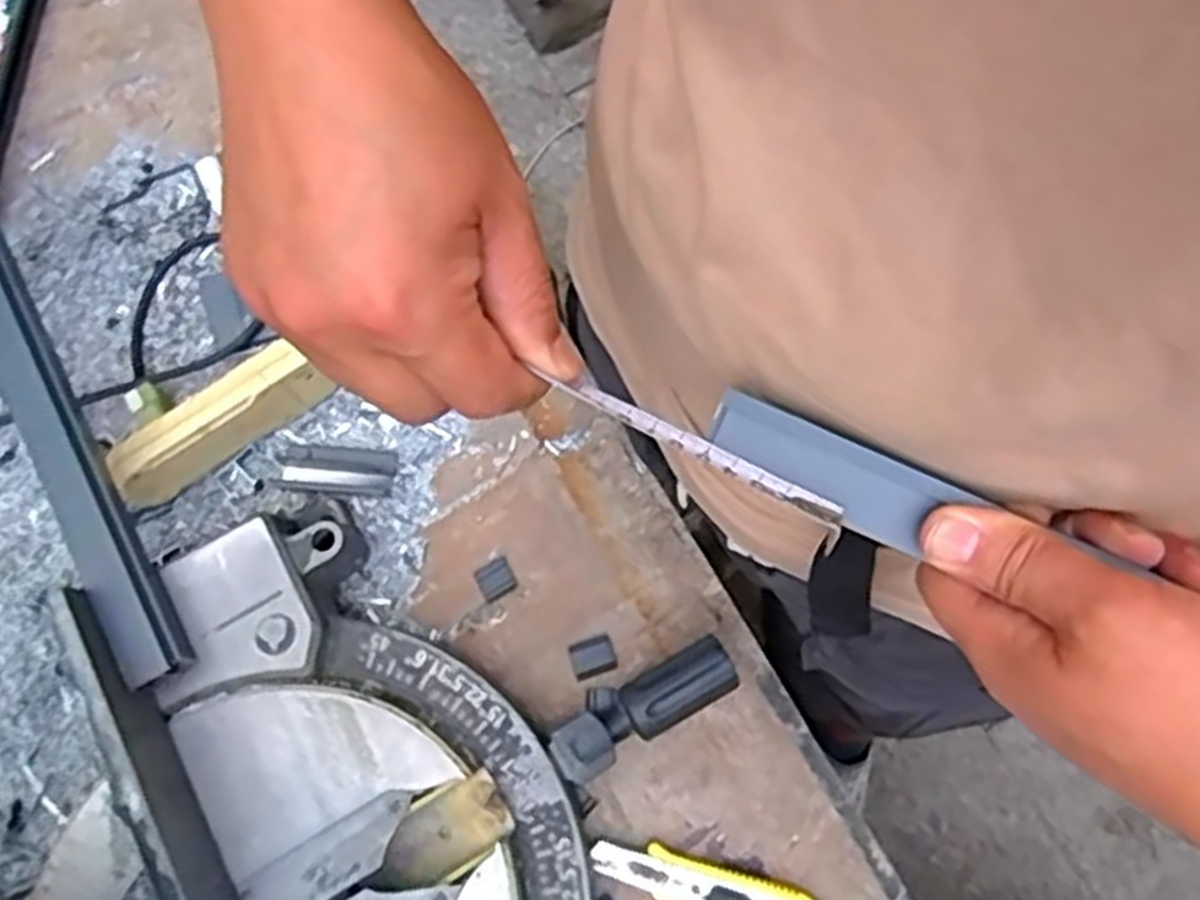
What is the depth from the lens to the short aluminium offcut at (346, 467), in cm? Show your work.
Opposite edges: (278, 465), (397, 475)
True size across the view ≈ 9.0 cm
Size in the image = sqrt((397 - 278)^2 + (475 - 465)^2) = 119 px
Focal length ≈ 980 px
Distance from the camera = focal length * true size / size in the image = 980 * 9.0 / 119 = 74.1 cm
